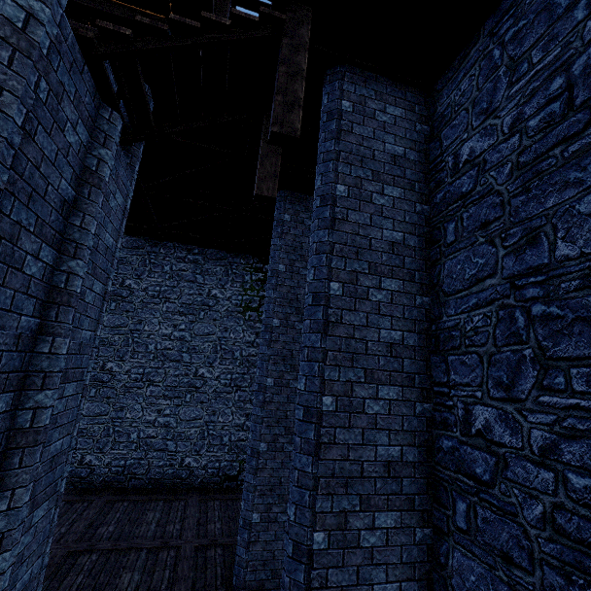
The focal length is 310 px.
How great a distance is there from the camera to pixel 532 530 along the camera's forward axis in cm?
281

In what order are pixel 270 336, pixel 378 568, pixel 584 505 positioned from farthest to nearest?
pixel 270 336, pixel 378 568, pixel 584 505

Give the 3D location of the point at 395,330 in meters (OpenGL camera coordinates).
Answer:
(1.40, -0.49, -4.36)

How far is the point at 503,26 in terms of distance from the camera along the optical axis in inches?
158

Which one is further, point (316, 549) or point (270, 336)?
point (270, 336)

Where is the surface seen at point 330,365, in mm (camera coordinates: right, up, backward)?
(460, -912, -4019)

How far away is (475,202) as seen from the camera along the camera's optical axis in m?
4.02

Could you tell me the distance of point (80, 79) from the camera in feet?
11.1

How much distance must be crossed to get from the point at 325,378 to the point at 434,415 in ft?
5.29

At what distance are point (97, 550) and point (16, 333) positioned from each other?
8.21 metres

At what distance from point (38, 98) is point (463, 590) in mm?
6485

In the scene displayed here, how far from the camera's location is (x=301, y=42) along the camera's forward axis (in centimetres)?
417

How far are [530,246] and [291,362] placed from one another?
5.86 meters

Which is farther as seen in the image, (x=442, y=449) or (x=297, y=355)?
(x=297, y=355)

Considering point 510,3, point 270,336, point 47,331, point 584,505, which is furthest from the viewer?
point 270,336

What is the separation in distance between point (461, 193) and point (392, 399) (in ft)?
9.78

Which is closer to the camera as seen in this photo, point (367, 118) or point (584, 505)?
point (584, 505)

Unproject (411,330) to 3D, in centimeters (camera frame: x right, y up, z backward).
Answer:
(166, -51, -443)

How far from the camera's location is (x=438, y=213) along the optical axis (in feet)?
15.5

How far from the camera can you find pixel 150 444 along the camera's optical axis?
12164 mm

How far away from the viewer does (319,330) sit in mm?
4140

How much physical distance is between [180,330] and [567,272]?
12.9 m

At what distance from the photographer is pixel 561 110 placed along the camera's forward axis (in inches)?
122
